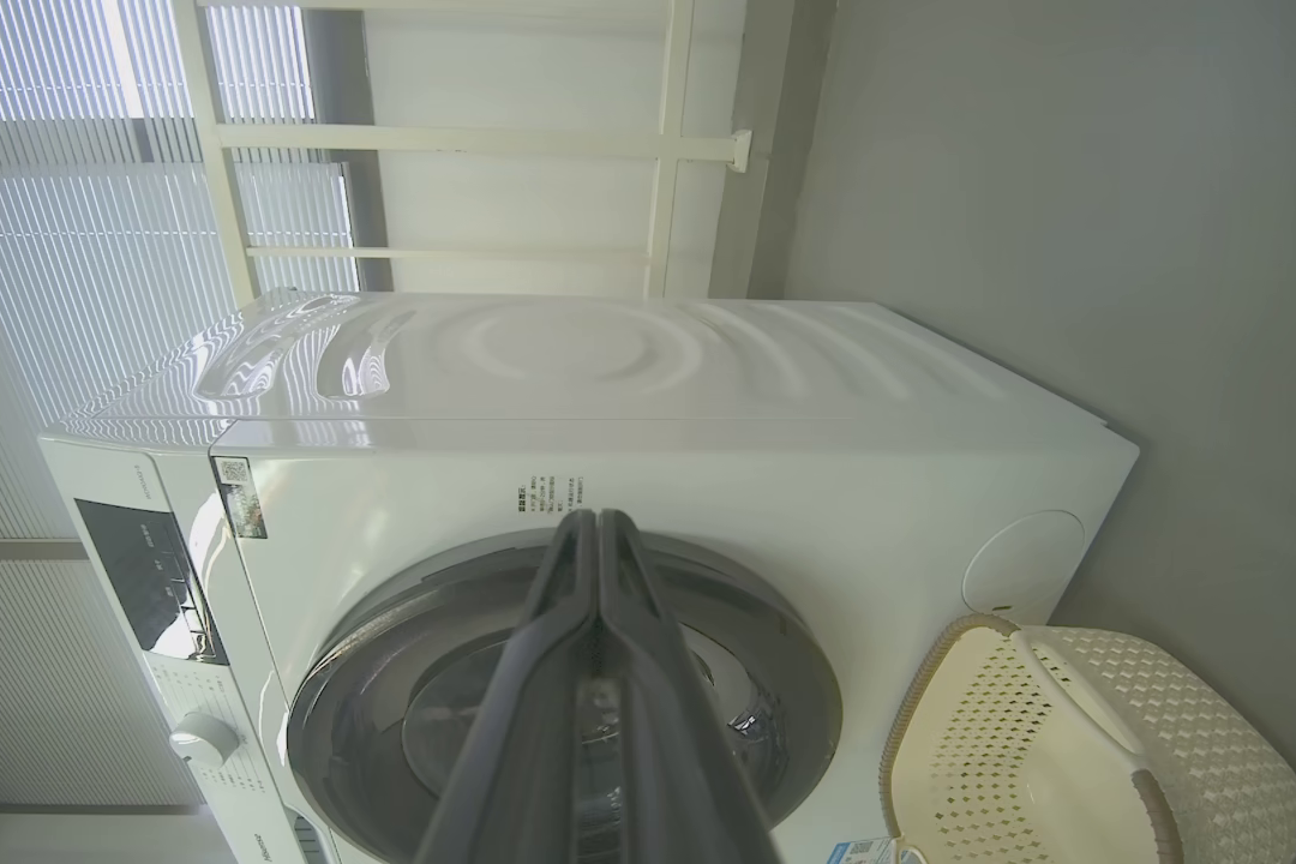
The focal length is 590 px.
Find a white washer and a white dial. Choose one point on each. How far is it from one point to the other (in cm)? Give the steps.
White washer: pixel (360, 433), depth: about 41.5 cm
White dial: pixel (205, 742), depth: about 51.0 cm
Gap in the image plane: about 31.6 cm
Depth gap = 51.0 - 41.5 = 9.5 cm
Total distance = sqrt(gap in the image plane^2 + depth gap^2) = sqrt(31.6^2 + 9.5^2) = 33.0 cm
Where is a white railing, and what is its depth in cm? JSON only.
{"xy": [670, 148], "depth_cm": 112.1}
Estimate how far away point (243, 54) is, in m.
1.051
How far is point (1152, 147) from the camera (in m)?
0.436
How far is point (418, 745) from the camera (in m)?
0.541
